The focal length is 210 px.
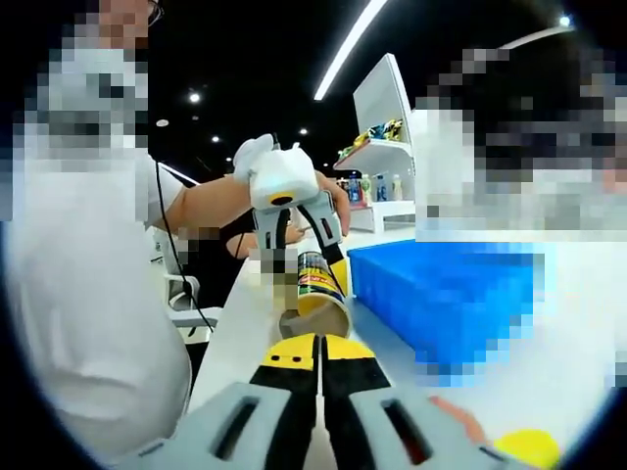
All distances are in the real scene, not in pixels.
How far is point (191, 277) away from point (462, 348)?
994 mm

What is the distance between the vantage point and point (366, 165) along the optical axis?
5.027 feet

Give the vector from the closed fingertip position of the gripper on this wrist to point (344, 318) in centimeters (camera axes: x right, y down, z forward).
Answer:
(0.5, 1.2, 3.4)

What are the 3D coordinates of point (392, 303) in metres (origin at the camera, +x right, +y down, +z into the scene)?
(0.069, 0.067, 0.196)

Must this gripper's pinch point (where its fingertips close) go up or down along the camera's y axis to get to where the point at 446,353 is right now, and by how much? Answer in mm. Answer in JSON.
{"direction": "down", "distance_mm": 31}

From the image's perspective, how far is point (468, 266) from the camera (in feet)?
0.816

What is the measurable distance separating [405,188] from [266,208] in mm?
1220

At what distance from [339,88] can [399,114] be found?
7.113ft

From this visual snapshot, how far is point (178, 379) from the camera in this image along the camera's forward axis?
158mm

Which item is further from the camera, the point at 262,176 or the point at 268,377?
the point at 262,176

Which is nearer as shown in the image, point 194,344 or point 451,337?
point 451,337

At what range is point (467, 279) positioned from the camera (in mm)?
248

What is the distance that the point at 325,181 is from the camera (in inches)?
10.47

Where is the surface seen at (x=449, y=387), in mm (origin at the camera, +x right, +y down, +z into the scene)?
(93, 112, 103)

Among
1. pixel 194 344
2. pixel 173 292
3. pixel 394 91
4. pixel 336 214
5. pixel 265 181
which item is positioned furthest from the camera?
pixel 394 91

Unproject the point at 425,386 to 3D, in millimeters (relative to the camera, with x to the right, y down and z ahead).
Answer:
(77, 113, 113)

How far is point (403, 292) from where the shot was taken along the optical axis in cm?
17.1

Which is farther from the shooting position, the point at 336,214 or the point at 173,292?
the point at 173,292

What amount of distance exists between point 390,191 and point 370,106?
0.830 meters

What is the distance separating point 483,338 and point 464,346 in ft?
0.080

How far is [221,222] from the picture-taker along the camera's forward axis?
0.350 m

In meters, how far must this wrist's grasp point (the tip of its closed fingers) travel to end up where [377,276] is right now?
0.103

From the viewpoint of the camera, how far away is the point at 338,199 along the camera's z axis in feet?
0.881

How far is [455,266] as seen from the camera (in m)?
0.276

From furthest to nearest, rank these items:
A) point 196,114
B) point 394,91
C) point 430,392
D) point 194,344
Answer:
point 196,114, point 394,91, point 194,344, point 430,392

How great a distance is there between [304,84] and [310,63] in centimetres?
51.3

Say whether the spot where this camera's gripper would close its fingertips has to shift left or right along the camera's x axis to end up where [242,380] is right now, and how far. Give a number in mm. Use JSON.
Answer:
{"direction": "left", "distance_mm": 82}
